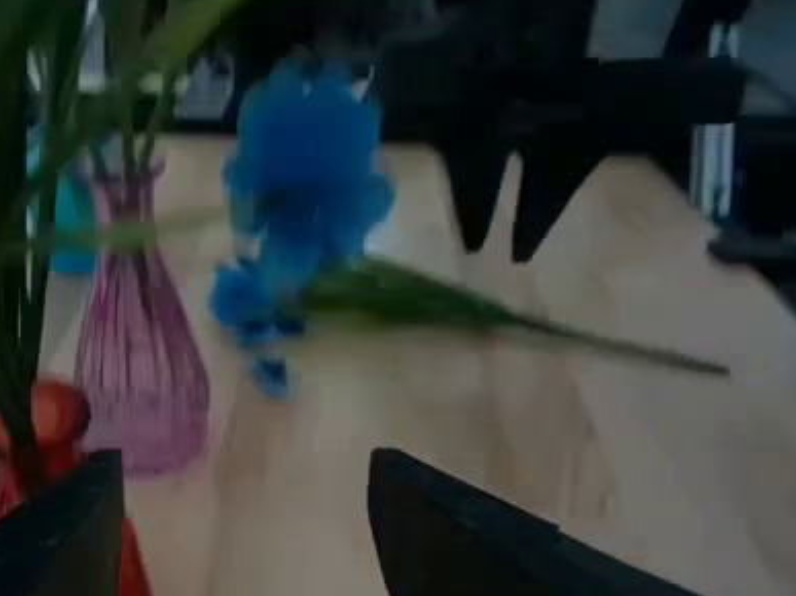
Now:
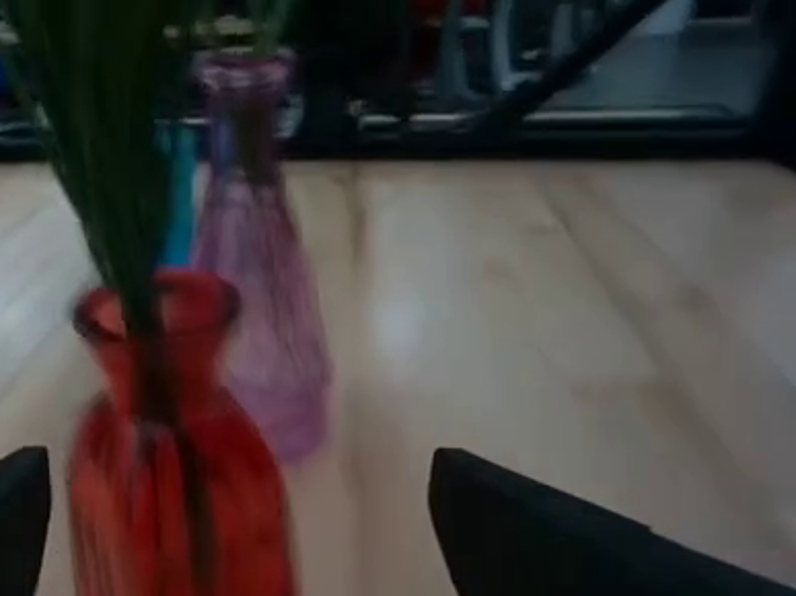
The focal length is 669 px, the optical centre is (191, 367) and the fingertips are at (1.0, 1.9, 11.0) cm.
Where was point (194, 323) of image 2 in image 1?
[57, 431]
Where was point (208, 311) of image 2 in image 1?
[68, 421]
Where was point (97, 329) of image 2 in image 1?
out of view
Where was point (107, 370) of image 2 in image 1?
out of view
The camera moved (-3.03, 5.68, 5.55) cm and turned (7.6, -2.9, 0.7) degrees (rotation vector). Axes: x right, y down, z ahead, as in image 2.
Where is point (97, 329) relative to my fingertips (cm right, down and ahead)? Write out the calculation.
Match in image 1: out of view, so can't triangulate
Depth ≈ 13.8 cm
Right of the camera = (x − centre x) × depth ÷ focal length = (97 − 191) × 13.8 ÷ 669 = -1.9 cm
Down from the camera = (y − centre y) × depth ÷ focal length = (329 − 367) × 13.8 ÷ 669 = -0.8 cm
Offset = (right, down, depth) − fingertips = (-1.9, -0.8, 13.8) − (1.0, 1.9, 11.0) = (-2.9, -2.7, 2.8) cm
If I closed now, would that point be between the fingertips? no
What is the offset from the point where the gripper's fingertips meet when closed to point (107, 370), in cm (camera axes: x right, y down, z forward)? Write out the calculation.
Match in image 1: out of view, so can't triangulate
Depth ≈ 14.3 cm
Right of the camera = (x − centre x) × depth ÷ focal length = (107 − 191) × 14.3 ÷ 669 = -1.8 cm
Down from the camera = (y − centre y) × depth ÷ focal length = (370 − 367) × 14.3 ÷ 669 = 0.1 cm
Offset = (right, down, depth) − fingertips = (-1.8, 0.1, 14.3) − (1.0, 1.9, 11.0) = (-2.8, -1.8, 3.3) cm
If I closed now, would that point be between the fingertips? no
